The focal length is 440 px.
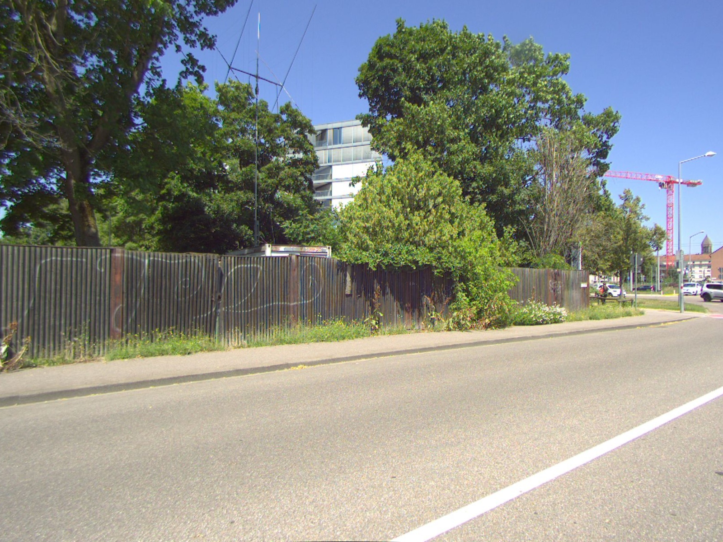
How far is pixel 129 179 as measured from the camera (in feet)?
45.9

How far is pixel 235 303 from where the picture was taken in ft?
32.9

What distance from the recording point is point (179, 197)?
26.8m

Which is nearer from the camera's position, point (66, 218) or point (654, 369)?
point (654, 369)

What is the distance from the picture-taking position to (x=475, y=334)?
39.1 feet

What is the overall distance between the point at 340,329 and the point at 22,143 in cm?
1191

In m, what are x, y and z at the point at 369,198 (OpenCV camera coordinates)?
(0.30, -2.70, 17.20)

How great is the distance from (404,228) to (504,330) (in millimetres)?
5426

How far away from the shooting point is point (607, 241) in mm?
36766

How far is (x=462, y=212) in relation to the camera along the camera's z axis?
1971cm

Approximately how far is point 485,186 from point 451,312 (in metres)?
10.7

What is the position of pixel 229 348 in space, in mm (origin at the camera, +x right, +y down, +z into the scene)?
(-2734, 1552, 9136)

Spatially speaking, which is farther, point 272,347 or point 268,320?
point 268,320

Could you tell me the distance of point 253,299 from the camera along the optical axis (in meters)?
10.3

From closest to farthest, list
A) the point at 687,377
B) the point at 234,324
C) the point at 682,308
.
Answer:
the point at 687,377
the point at 234,324
the point at 682,308

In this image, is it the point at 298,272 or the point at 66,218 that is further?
the point at 66,218

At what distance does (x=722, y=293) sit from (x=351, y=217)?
3698cm

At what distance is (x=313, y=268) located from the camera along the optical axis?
1150 cm

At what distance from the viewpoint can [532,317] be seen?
52.8 feet

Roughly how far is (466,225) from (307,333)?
8.30 m

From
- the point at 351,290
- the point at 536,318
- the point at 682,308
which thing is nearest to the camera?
the point at 351,290

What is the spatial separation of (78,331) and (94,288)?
2.68ft

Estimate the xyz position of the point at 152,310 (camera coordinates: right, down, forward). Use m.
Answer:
(-4.28, 0.79, 8.96)
